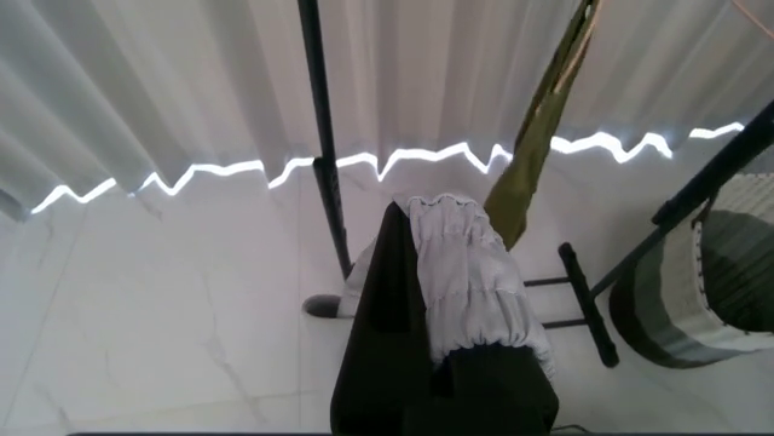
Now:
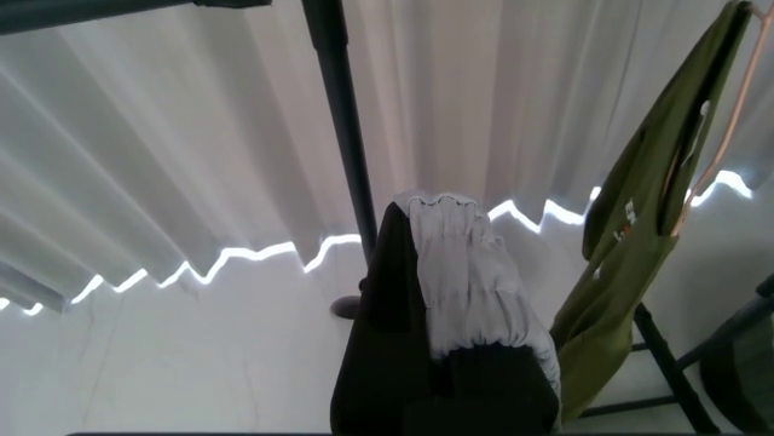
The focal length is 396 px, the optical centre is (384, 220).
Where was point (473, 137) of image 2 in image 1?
[436, 79]
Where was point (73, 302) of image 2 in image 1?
[33, 211]
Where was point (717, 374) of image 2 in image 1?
[619, 300]
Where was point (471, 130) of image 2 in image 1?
[435, 71]
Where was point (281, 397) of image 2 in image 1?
[240, 305]
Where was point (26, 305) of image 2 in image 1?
out of view
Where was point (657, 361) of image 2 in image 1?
[575, 292]
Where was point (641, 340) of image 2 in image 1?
[565, 275]
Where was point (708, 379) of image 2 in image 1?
[612, 304]
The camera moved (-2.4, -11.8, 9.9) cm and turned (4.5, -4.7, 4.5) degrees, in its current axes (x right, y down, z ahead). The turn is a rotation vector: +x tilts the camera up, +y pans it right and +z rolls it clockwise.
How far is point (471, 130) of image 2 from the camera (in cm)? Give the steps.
Same point in image 1: (435, 71)
Lens distortion: small
Corrected for the turn = (435, 71) rotated by (-4.5, 4.7, -4.5) degrees = (456, 99)
Disparity in y = 99 - 130 = -31 px
Pixels from centre = 99 - 220 = -121 px
Depth = (focal length · move down - pixels from centre · move ahead) / disparity = (396 · (-11.8) - (-121) · 9.9) / (-31) = (-4672.8 - (-1197.9)) / (-31) = -3474.9 / (-31) = 112.1 cm
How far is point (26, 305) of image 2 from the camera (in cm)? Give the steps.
Same point in image 1: out of view, so can't triangulate
Estimated depth ≈ 135.4 cm
